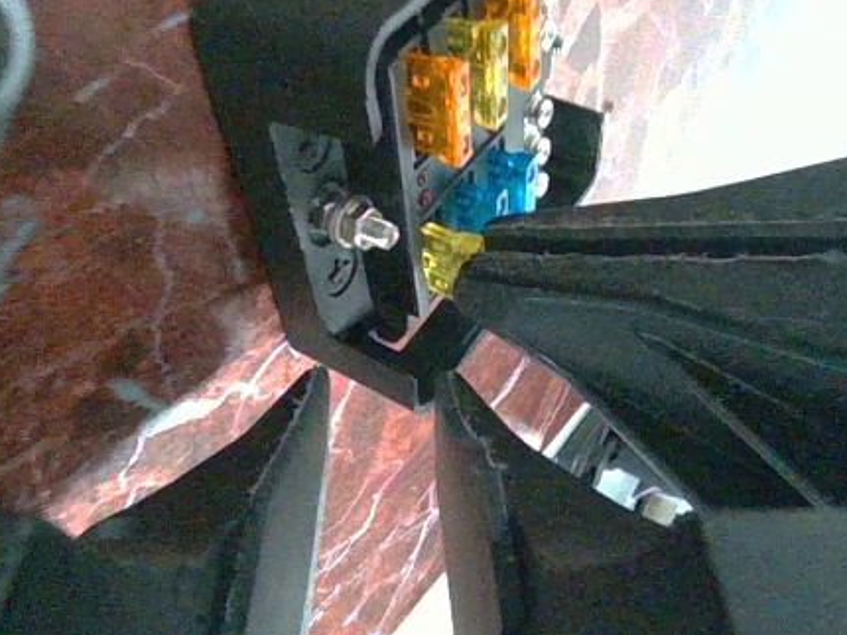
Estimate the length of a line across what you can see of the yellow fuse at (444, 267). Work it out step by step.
True size ≈ 1.3 cm
Endpoints: (438, 294), (453, 231)
Size in the image = √((453 - 438)² + (294 - 231)²) = 65 px
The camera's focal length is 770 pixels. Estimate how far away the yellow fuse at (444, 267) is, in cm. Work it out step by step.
Distance from the camera = focal length × true size / size in the image = 770 × 1.3 / 65 = 15.4 cm
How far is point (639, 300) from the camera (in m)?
0.115
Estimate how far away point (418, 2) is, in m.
0.102
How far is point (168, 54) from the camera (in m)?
0.111
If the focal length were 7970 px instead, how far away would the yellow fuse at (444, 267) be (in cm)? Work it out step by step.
Distance from the camera = focal length × true size / size in the image = 7970 × 1.3 / 65 = 159.4 cm
